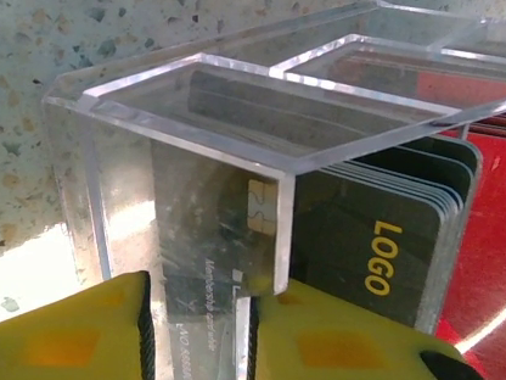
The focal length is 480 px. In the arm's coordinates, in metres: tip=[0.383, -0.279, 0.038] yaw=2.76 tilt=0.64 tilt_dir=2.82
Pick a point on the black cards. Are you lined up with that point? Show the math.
Black cards: at (374, 246)
Going straight down, the gripper lands at: (197, 297)
Error right in the image ≈ 0.022 m
Error up in the image ≈ 0.016 m
Image right, in the arm's axes = (cos(yaw), sin(yaw)) = (cos(2.76), sin(2.76)) = (-0.928, 0.372)
Image up, in the arm's axes = (-sin(yaw), cos(yaw)) = (-0.372, -0.928)
Move = error right × image right + error up × image up = 0.022 × (-0.928, 0.372) + 0.016 × (-0.372, -0.928) = (-0.026, -0.007) m
Goal = tip + move = (0.383, -0.279) + (-0.026, -0.007) = (0.357, -0.286) m
Distance to move = √((-0.026)² + (-0.007)²) = 0.027 m
Lined up (within 0.02 m)? 0.027 ≥ 0.02, so no
